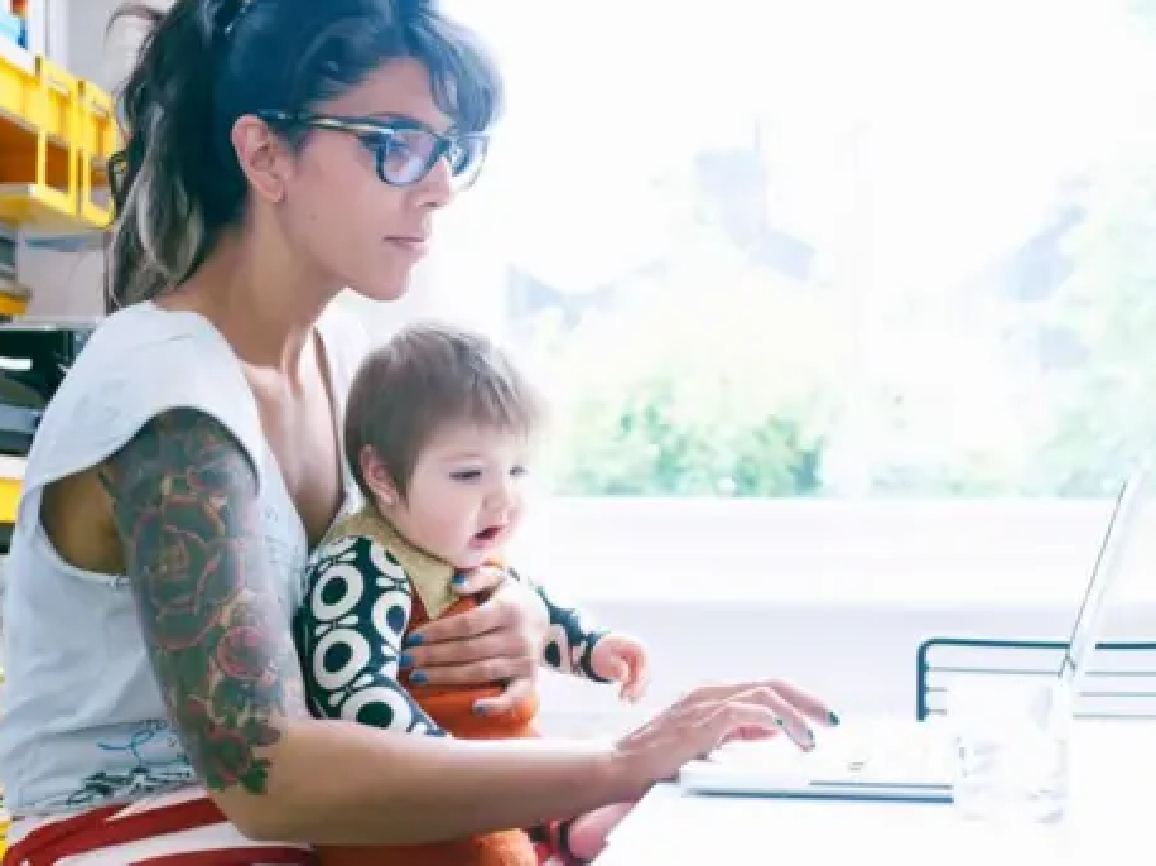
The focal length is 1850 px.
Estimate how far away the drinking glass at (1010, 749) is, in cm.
118.8
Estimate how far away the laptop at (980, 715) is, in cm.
129.2
